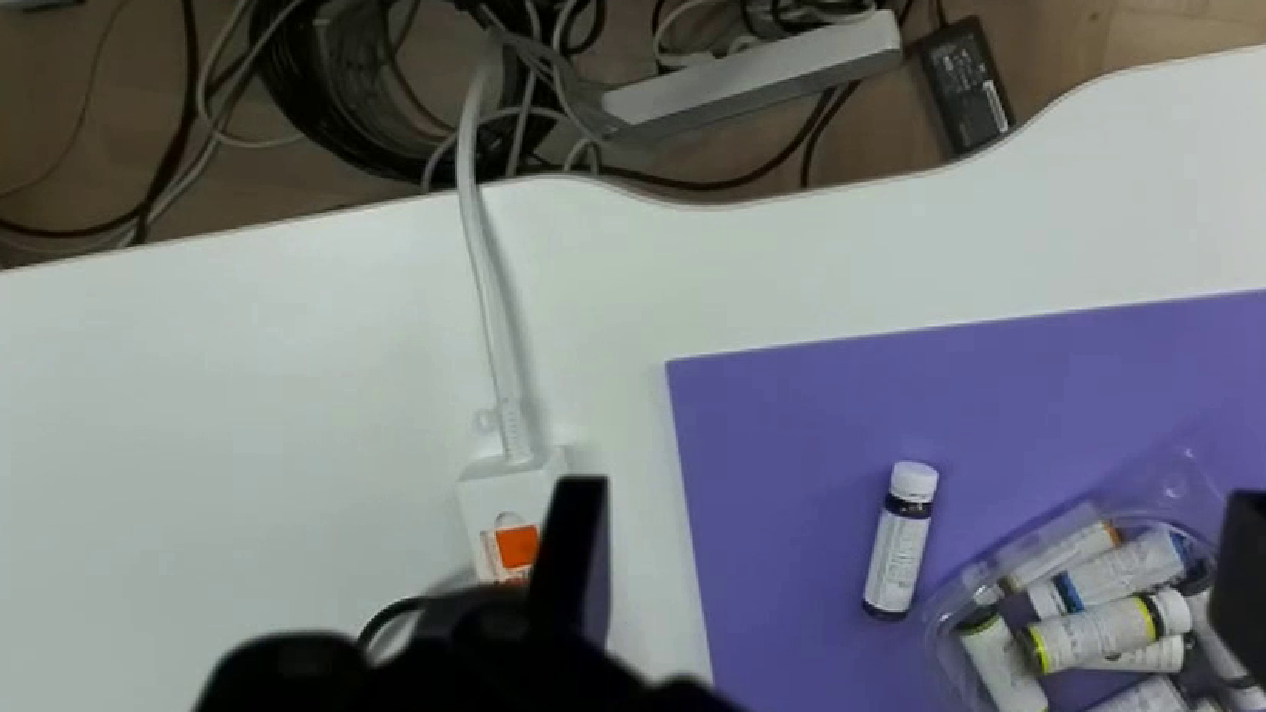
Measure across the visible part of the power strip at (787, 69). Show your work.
Physical size ≈ 31.1 cm
Endpoints: (619, 120), (901, 35)
Apparent size = √((901 − 619)² + (120 − 35)²) = 295 px
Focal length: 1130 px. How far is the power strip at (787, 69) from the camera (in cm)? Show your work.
Depth = focal length × physical size ÷ apparent size = 1130 × 31.1 ÷ 295 = 119.1 cm
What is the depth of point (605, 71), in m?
1.269
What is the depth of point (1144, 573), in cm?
54.4
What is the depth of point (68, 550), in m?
0.628
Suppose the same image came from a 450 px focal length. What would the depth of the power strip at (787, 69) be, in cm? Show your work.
Depth = focal length × physical size ÷ apparent size = 450 × 31.1 ÷ 295 = 47.4 cm
